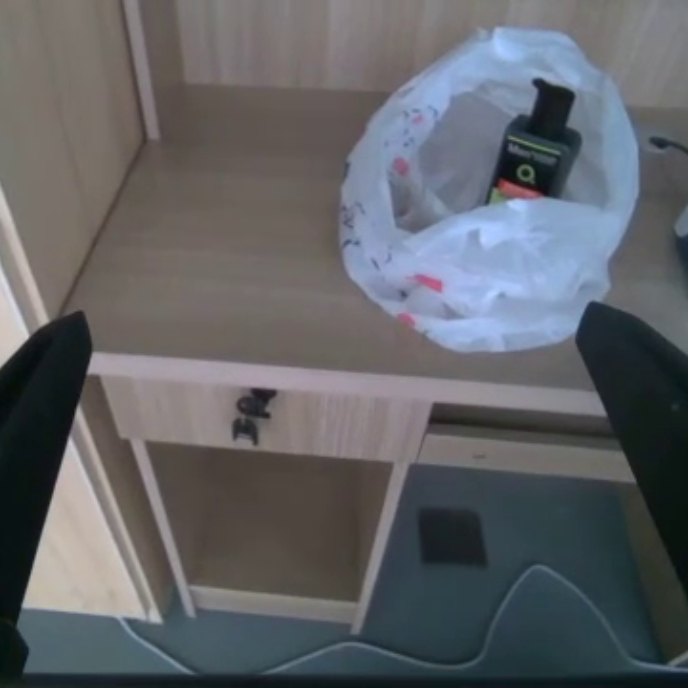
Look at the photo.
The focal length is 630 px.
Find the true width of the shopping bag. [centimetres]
Side to side, the width of the shopping bag is about 25.9 centimeters.

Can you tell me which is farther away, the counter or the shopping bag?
Checking the counter against the shopping bag, the farther from the camera turns out to be the counter.

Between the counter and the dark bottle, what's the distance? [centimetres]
A string stretched from the counter to the dark bottle would measure 28.5 centimeters.

